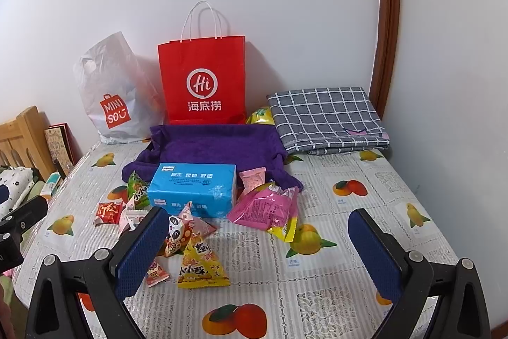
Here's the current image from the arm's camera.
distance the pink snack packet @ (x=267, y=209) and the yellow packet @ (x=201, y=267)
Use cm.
13.6 cm
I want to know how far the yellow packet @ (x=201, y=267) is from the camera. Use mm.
251 mm
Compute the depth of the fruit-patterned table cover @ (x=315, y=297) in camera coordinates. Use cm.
24.0 cm
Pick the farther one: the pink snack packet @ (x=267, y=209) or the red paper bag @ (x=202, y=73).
the red paper bag
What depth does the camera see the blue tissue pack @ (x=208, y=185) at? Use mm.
355 mm
